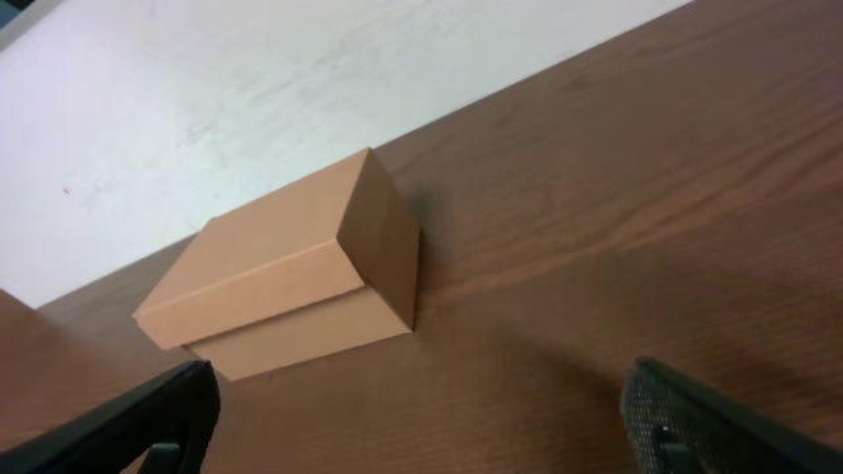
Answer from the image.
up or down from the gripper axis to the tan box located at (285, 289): down
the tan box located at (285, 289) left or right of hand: left
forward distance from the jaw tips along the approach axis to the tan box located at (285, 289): 179 millimeters
